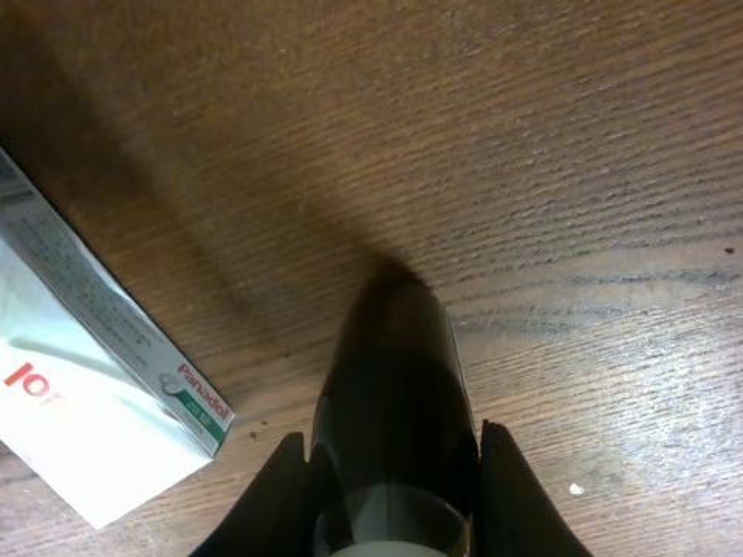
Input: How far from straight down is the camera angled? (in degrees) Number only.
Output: 17
